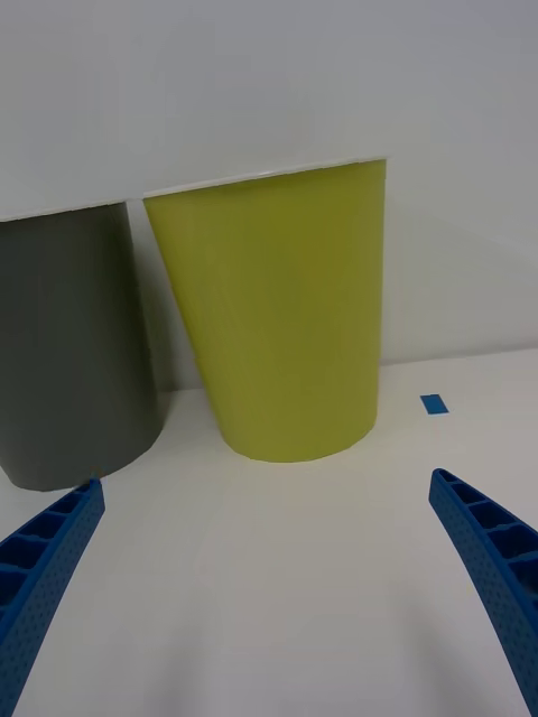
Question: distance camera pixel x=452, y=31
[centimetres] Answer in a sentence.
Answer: Pixel x=452, y=31 is at a depth of 38.8 cm.

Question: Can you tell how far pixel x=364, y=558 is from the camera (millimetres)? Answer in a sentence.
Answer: Seen from the camera, pixel x=364, y=558 lies at a depth of 274 mm.

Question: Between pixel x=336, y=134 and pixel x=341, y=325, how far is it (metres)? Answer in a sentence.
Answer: Measured point to point, pixel x=341, y=325 and pixel x=336, y=134 are 0.215 m apart.

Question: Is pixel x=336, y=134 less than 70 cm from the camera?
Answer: Yes.

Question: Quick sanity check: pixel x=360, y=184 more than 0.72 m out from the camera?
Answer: No.

